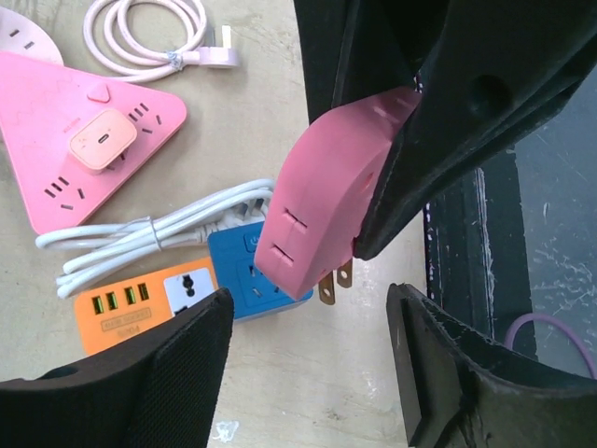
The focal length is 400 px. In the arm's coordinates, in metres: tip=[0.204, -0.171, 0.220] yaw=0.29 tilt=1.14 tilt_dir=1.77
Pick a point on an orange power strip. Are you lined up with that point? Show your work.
Orange power strip: at (121, 308)
Where the gripper would land, going straight down: (316, 293)
Offset right in the picture ≈ -0.115 m
Offset up in the picture ≈ 0.008 m, after correcting for the viewing angle (in raw pixels, the point is below the landing spot)
Picture right, in the arm's axes = (cos(yaw), sin(yaw)) = (cos(0.29), sin(0.29)) = (0.958, 0.286)
Picture up, in the arm's axes = (-sin(yaw), cos(yaw)) = (-0.286, 0.958)
Move = offset right * picture right + offset up * picture up = -0.115 * (0.958, 0.286) + 0.008 * (-0.286, 0.958) = (-0.112, -0.025) m
New position = tip + move = (0.204, -0.171) + (-0.112, -0.025) = (0.092, -0.196) m
Length of the move = sqrt((-0.112)^2 + (-0.025)^2) = 0.115 m
Lined up (within 0.02 m)? 0.115 >= 0.02, so no
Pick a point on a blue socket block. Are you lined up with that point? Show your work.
Blue socket block: at (258, 298)
Where the gripper would land, going straight down: (316, 293)
Offset right in the picture ≈ -0.018 m
Offset up in the picture ≈ 0.012 m
Picture right, in the arm's axes = (cos(yaw), sin(yaw)) = (cos(0.29), sin(0.29)) = (0.958, 0.286)
Picture up, in the arm's axes = (-sin(yaw), cos(yaw)) = (-0.286, 0.958)
Move = offset right * picture right + offset up * picture up = -0.018 * (0.958, 0.286) + 0.012 * (-0.286, 0.958) = (-0.021, 0.006) m
New position = tip + move = (0.204, -0.171) + (-0.021, 0.006) = (0.183, -0.165) m
Length of the move = sqrt((-0.021)^2 + 0.006^2) = 0.022 m
Lined up (within 0.02 m)? 0.022 >= 0.02, so no
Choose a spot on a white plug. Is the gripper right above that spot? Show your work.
White plug: at (215, 56)
Where the gripper would land, going straight down: (316, 293)
Offset right in the picture ≈ -0.069 m
Offset up in the picture ≈ 0.231 m
Picture right, in the arm's axes = (cos(yaw), sin(yaw)) = (cos(0.29), sin(0.29)) = (0.958, 0.286)
Picture up, in the arm's axes = (-sin(yaw), cos(yaw)) = (-0.286, 0.958)
Move = offset right * picture right + offset up * picture up = -0.069 * (0.958, 0.286) + 0.231 * (-0.286, 0.958) = (-0.132, 0.202) m
New position = tip + move = (0.204, -0.171) + (-0.132, 0.202) = (0.072, 0.031) m
Length of the move = sqrt((-0.132)^2 + 0.202^2) = 0.241 m
Lined up (within 0.02 m)? 0.241 >= 0.02, so no
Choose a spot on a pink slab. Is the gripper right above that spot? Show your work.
Pink slab: at (50, 97)
Where the gripper would land, going straight down: (316, 293)
Offset right in the picture ≈ -0.176 m
Offset up in the picture ≈ 0.156 m
Picture right, in the arm's axes = (cos(yaw), sin(yaw)) = (cos(0.29), sin(0.29)) = (0.958, 0.286)
Picture up, in the arm's axes = (-sin(yaw), cos(yaw)) = (-0.286, 0.958)
Move = offset right * picture right + offset up * picture up = -0.176 * (0.958, 0.286) + 0.156 * (-0.286, 0.958) = (-0.213, 0.099) m
New position = tip + move = (0.204, -0.171) + (-0.213, 0.099) = (-0.009, -0.072) m
Length of the move = sqrt((-0.213)^2 + 0.099^2) = 0.235 m
Lined up (within 0.02 m)? 0.235 >= 0.02, so no
